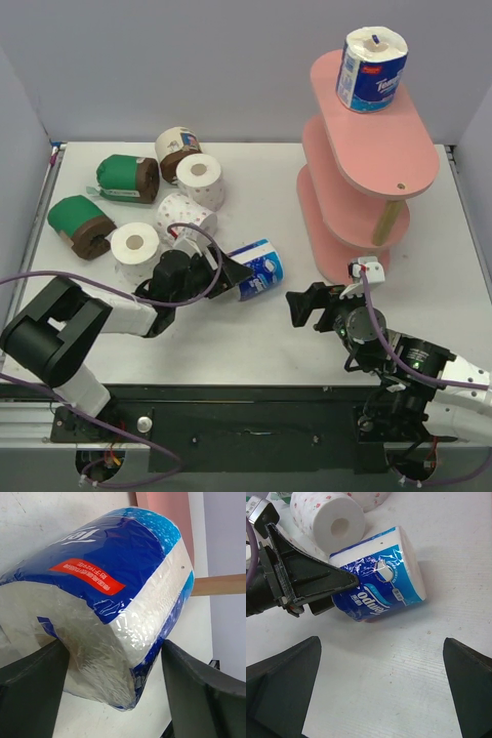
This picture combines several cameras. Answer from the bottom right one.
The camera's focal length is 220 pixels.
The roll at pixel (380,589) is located 5.4 in from the end effector's fingertips.
